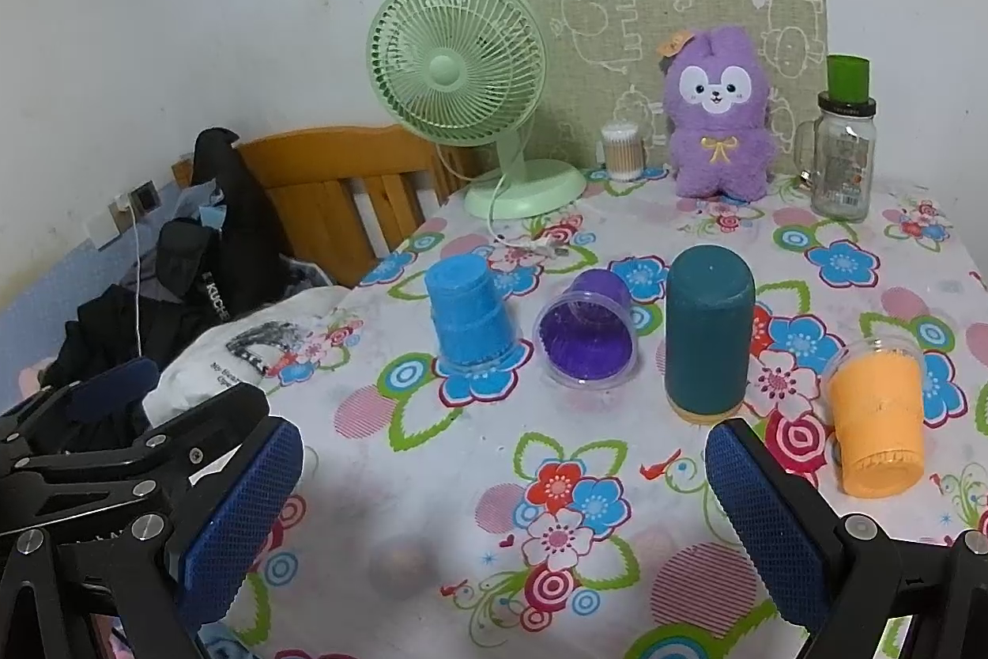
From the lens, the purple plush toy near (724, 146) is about 0.53 m away.
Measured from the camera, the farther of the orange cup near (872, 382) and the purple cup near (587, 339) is the purple cup.
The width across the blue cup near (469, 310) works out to 0.06 m.
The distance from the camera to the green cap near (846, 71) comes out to 0.39 m.
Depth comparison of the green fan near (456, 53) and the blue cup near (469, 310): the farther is the green fan.
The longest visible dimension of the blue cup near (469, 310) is 0.09 m.
